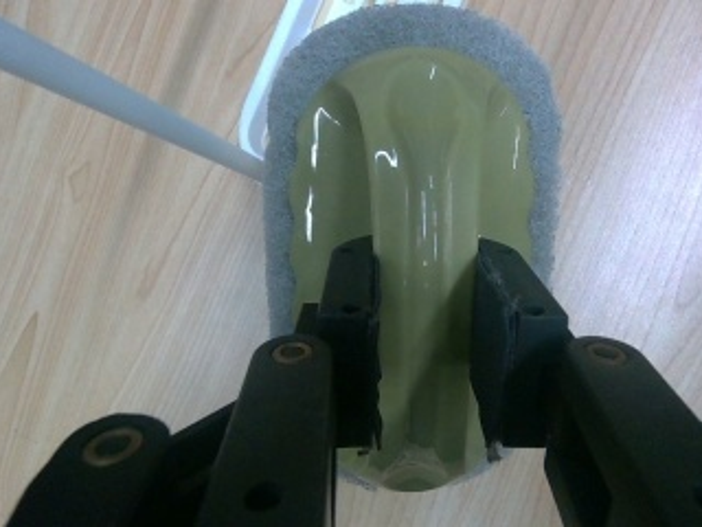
The camera sees the point at (27, 290) at a depth of 10.4 inches.
The camera sees the scrubber located at (411, 141) at a depth of 3.7 inches.
The camera sees the point at (523, 273) at a depth of 3.5 inches.
The camera sees the point at (7, 262) at a depth of 10.5 inches.
The camera sees the point at (613, 106) at a depth of 7.5 inches.
